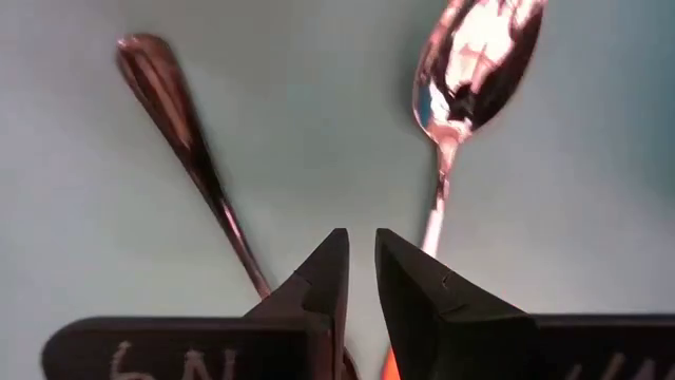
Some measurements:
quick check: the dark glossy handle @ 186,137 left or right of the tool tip left
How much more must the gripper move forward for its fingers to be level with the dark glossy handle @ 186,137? about 0.023 metres
